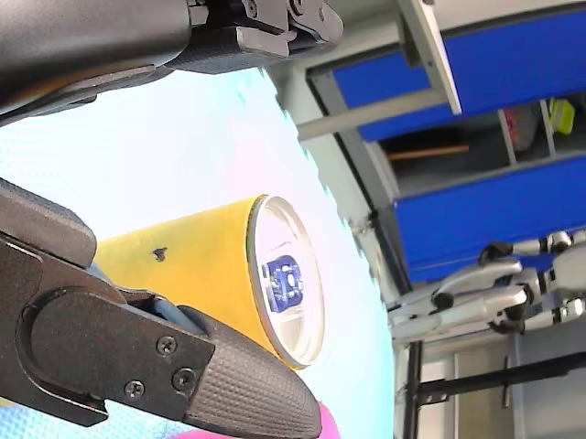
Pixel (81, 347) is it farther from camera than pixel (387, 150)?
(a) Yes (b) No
b

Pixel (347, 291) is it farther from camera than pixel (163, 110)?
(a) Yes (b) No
a

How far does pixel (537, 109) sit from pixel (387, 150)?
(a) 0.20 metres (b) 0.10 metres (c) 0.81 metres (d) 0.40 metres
c

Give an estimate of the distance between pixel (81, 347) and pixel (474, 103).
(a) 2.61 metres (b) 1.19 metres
a

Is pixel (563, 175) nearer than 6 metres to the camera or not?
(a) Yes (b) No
a

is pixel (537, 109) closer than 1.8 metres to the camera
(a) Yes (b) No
b

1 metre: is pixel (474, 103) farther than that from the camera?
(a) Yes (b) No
a

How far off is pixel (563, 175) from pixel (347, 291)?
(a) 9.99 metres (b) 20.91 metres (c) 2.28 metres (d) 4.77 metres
c

